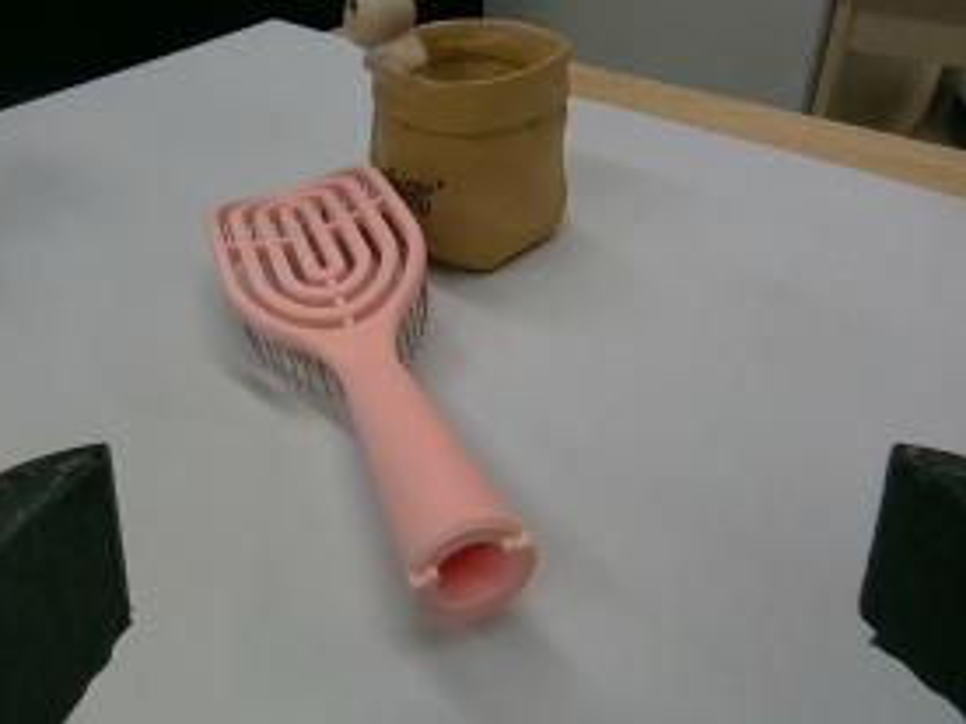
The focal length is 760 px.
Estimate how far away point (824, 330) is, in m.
0.26
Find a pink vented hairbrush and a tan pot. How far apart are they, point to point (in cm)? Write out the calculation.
Pink vented hairbrush: pixel (316, 243), depth ≈ 28.0 cm
Tan pot: pixel (470, 113), depth ≈ 26.8 cm
Offset in the image plane ≈ 7.1 cm
Depth offset = 28.0 - 26.8 = 1.2 cm
Total distance = sqrt(offset in the image plane^2 + depth offset^2) = sqrt(7.1^2 + 1.2^2) = 7.2 cm
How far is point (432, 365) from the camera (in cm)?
27.1
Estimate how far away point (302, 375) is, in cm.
26.0
